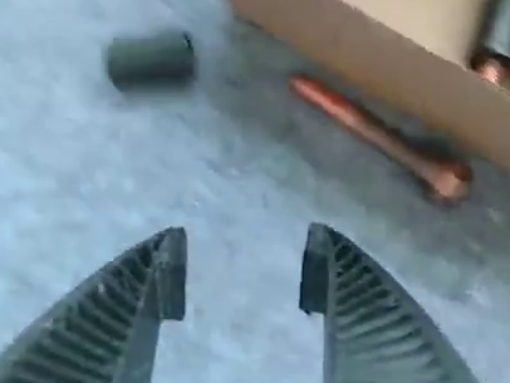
**Question:** Should a rope on the copper-coloured bolt located at <379, 140> be pulled rightwards to centre it in the frame? Answer in JSON.
**Answer:** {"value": "no"}

**Question:** Which image half, left or right, should the arm drop a lid in so it shares a side with the copper-coloured bolt located at <379, 140>? Answer in JSON.
**Answer:** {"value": "right"}

